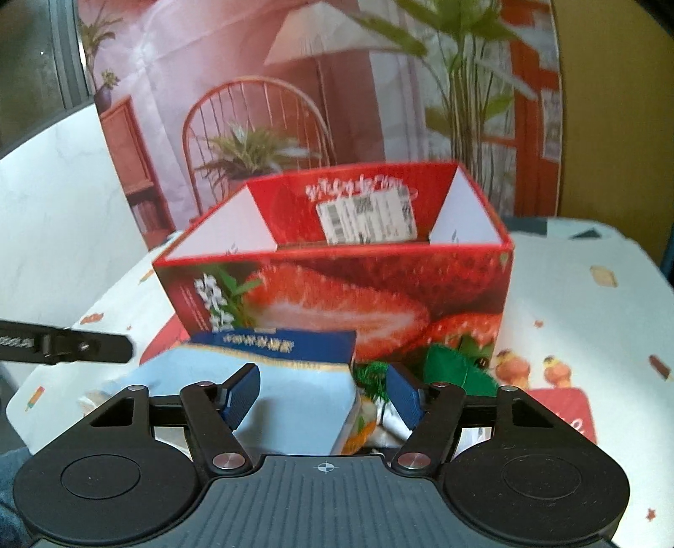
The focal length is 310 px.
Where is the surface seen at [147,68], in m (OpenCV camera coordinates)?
(-0.478, -0.617, 0.589)

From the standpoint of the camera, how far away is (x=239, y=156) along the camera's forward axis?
717 millimetres

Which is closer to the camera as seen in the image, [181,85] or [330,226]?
[330,226]

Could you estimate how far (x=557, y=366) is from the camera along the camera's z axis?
0.771 ft

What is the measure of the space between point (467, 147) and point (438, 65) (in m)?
0.185

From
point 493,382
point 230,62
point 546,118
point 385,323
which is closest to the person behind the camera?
point 493,382

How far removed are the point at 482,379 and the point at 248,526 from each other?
0.208 meters

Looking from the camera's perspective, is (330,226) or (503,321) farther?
(330,226)

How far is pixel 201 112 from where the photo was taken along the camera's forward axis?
65.9cm

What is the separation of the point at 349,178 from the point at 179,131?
59.3cm

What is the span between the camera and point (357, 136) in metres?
0.614

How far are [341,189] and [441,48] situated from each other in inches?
15.31

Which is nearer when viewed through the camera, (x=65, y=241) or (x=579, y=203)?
(x=579, y=203)

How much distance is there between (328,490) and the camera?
0.049 m

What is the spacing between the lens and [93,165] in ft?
2.932

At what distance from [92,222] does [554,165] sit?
1475 millimetres

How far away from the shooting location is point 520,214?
0.583m

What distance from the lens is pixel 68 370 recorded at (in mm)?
362

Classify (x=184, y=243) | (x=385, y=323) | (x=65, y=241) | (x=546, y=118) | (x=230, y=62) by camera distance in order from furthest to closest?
(x=65, y=241) > (x=230, y=62) > (x=546, y=118) > (x=184, y=243) > (x=385, y=323)

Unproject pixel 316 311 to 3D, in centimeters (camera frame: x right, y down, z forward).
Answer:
(-0.4, 1.4, 25.6)

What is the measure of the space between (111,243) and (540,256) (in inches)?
53.19

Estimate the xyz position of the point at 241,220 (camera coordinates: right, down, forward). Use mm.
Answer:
(-113, -102, 421)

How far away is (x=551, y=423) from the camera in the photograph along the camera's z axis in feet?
0.197
